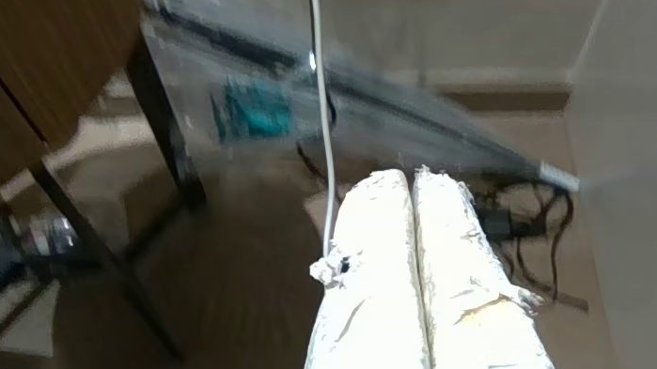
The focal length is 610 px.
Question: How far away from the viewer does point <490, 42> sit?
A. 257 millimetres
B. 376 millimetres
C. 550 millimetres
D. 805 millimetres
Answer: D.

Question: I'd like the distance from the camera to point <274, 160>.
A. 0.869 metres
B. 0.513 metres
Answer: A.

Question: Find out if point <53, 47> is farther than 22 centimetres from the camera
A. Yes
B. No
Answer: A.

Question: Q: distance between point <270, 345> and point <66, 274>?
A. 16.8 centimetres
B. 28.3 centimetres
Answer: B.

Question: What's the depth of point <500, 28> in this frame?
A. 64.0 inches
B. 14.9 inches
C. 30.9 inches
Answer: C.

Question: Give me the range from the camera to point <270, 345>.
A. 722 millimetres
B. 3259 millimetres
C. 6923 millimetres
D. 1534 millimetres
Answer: A.

